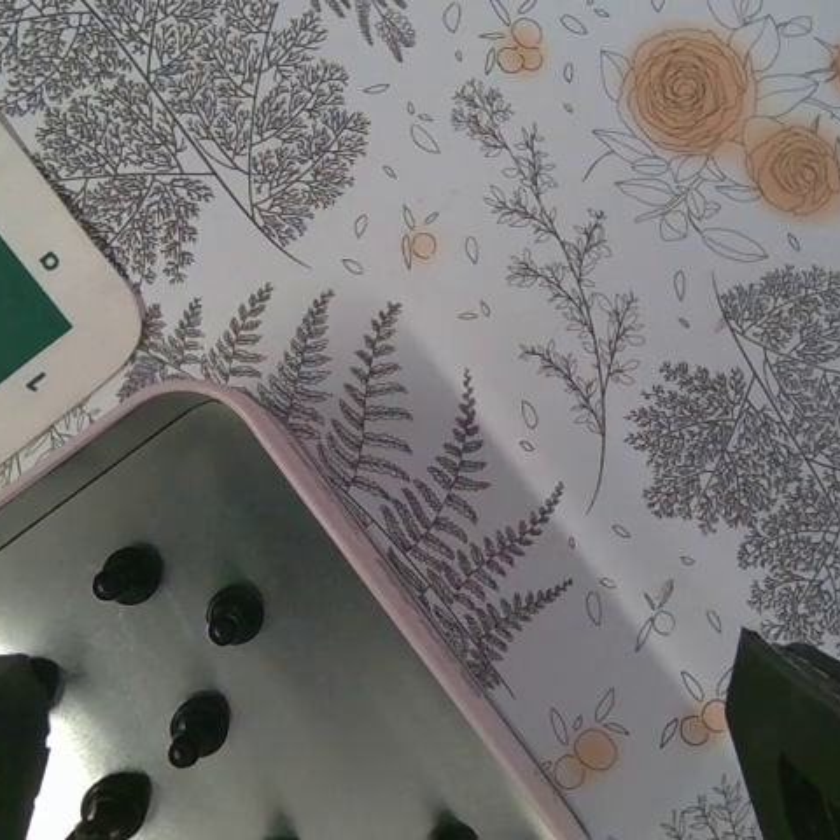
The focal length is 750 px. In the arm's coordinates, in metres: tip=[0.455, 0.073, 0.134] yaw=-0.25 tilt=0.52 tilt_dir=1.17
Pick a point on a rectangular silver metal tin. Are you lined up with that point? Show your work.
Rectangular silver metal tin: at (294, 543)
Going straight down, the gripper lands at: (375, 577)
Offset right in the image ~ -0.023 m
Offset up in the image ~ 0.010 m
Image right, in the arm's axes = (cos(yaw), sin(yaw)) = (cos(-0.25), sin(-0.25)) = (0.969, -0.247)
Image up, in the arm's axes = (-sin(yaw), cos(yaw)) = (0.247, 0.969)
Move = offset right * image right + offset up * image up = -0.023 * (0.969, -0.247) + 0.010 * (0.247, 0.969) = (-0.020, 0.015) m
Target = tip + move = (0.455, 0.073) + (-0.020, 0.015) = (0.435, 0.088) m
Distance to move = sqrt((-0.020)**2 + 0.015**2) = 0.025 m
Lined up (within 0.02 m)? 0.025 >= 0.02, so no
